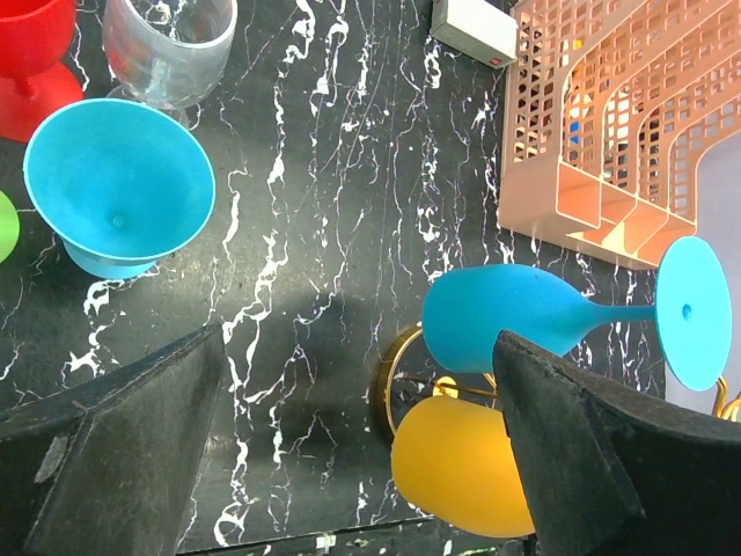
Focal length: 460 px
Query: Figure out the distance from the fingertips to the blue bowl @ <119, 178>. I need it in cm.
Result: About 21.9 cm.
